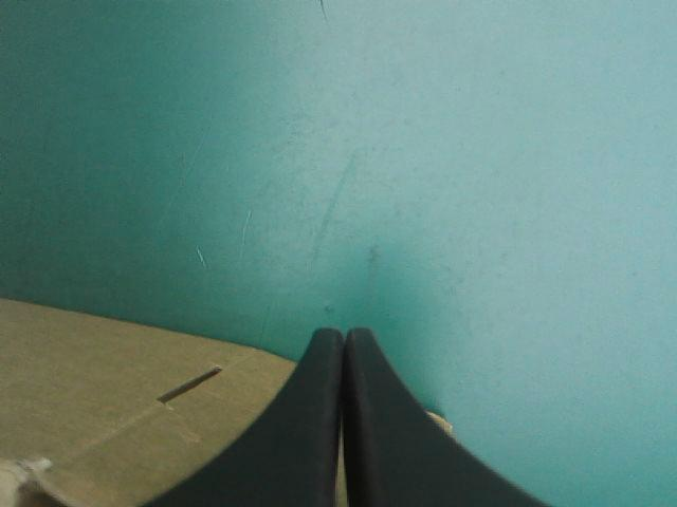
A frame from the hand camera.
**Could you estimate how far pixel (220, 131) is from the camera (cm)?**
around 28.9 centimeters

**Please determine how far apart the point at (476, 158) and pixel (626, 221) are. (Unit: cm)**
around 8.1 centimeters

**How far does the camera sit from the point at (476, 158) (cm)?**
around 27.7 centimeters

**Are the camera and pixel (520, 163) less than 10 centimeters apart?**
no

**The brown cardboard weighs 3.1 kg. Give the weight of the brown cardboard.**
3.1 kg

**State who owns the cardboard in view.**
Can't tell from the photo.

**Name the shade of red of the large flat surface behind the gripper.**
The large flat surface isn't red; it is teal.

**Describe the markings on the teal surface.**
Thin scratches and faint dark smudges.

